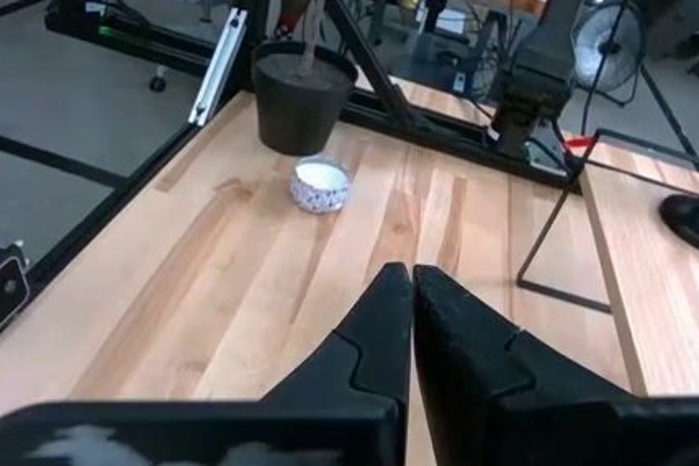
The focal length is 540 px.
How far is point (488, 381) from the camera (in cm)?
6.3
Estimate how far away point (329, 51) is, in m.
0.624
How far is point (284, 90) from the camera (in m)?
0.558
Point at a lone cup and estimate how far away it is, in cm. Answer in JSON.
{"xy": [320, 187], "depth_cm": 53.1}
